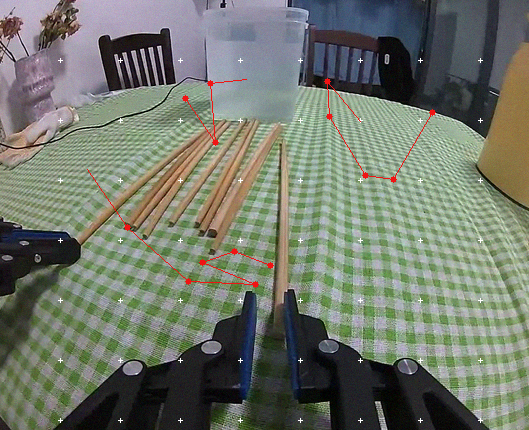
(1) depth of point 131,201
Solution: 8.1 inches
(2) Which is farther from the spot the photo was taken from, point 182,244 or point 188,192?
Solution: point 188,192
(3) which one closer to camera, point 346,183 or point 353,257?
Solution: point 353,257
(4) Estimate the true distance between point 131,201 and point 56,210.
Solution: 3.6 inches
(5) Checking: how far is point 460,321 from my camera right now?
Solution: 4.6 inches
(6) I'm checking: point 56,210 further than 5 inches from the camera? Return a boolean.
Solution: true
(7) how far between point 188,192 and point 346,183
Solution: 5.6 inches
